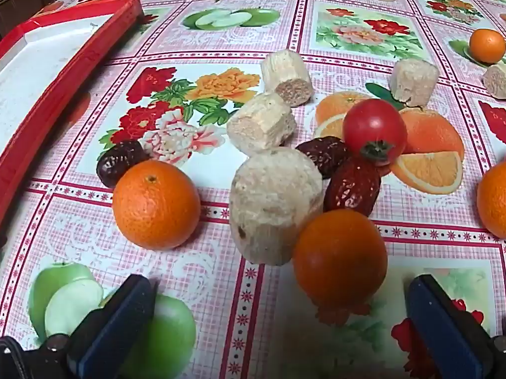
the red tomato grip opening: 3.1cm.
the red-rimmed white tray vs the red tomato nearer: The red tomato.
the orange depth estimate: 9.2cm.
